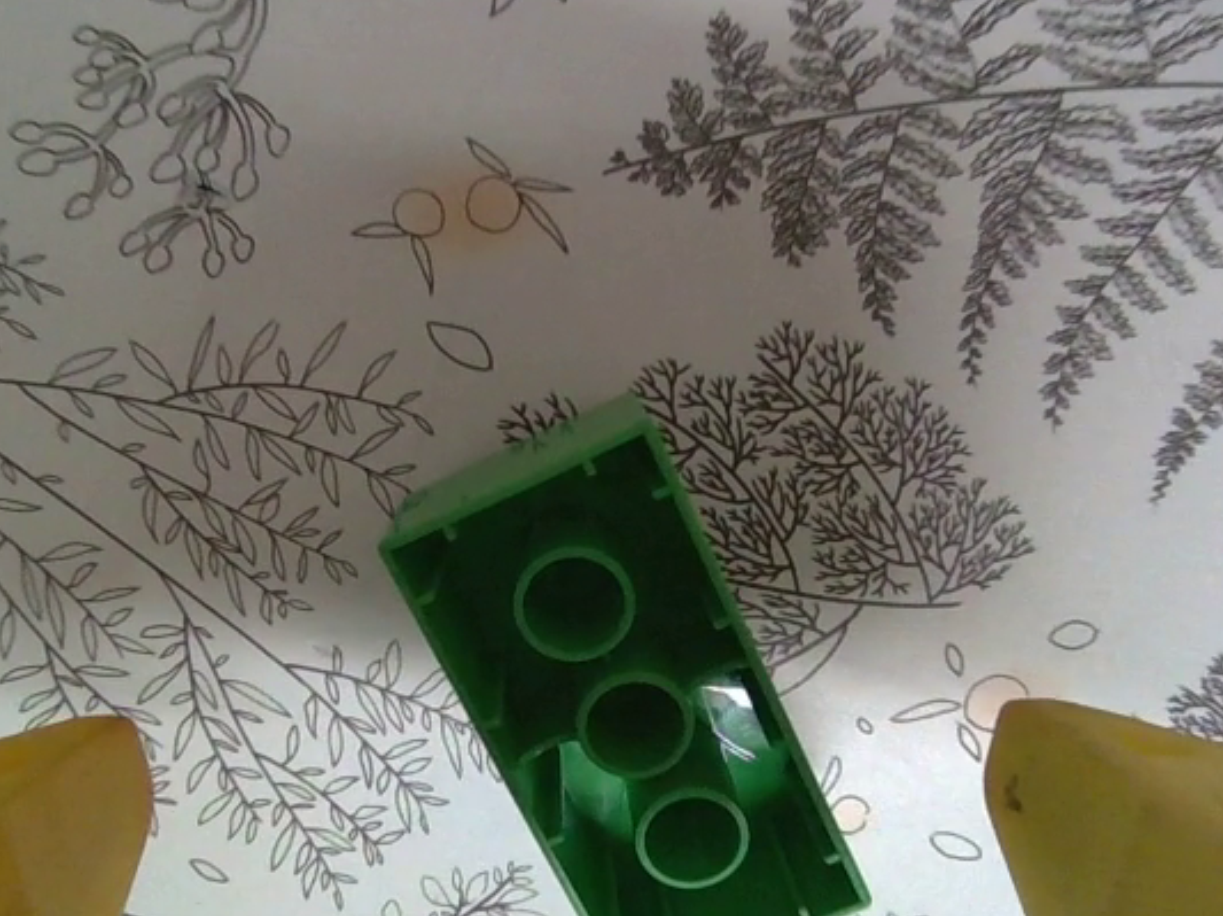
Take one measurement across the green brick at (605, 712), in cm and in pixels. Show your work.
Physical size ≈ 3.2 cm
Edge pixels: (497, 762), (752, 646)
Apparent size = √((752 - 497)² + (762 - 646)²) = 280 px
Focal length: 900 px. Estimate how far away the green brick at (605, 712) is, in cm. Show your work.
Distance = focal length × physical size / apparent size = 900 × 3.2 / 280 = 10.3 cm
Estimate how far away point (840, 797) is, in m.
0.125
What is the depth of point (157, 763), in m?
0.123
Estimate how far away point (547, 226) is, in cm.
10.9
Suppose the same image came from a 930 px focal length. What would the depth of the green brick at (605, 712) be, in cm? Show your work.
Distance = focal length × physical size / apparent size = 930 × 3.2 / 280 = 10.6 cm
